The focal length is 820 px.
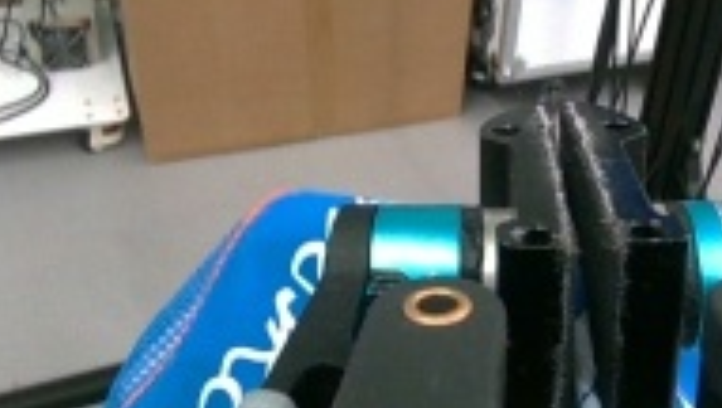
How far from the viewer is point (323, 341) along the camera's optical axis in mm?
78

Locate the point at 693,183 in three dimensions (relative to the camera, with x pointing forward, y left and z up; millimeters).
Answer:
(1318, -557, 34)

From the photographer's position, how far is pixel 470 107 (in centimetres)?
200.6

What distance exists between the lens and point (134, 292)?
1493 millimetres

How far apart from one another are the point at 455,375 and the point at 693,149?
4.405 ft

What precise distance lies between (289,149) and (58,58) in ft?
1.87

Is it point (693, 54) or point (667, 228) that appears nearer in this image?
point (667, 228)

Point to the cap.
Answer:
(217, 330)

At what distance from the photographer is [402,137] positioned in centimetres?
190.8

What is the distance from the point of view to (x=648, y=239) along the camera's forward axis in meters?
0.08

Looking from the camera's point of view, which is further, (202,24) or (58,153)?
(58,153)

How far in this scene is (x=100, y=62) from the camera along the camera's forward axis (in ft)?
6.44

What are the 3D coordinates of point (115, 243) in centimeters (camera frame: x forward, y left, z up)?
(159.6, 44.4, -6.9)

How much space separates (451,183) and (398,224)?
1.69 metres

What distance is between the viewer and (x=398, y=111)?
6.304 feet

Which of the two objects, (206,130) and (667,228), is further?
(206,130)

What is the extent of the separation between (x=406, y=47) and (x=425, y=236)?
1.78 m

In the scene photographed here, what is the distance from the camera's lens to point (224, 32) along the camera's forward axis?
167.3cm
